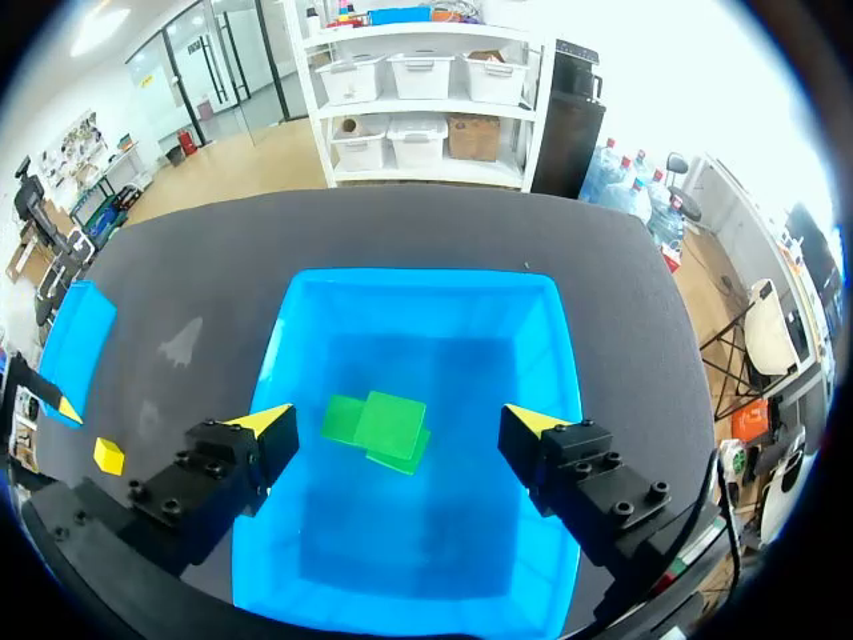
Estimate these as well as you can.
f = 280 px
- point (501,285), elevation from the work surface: 0.071m
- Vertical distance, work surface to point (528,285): 0.071m
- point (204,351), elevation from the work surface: 0.000m
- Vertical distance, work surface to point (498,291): 0.066m
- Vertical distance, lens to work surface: 0.204m
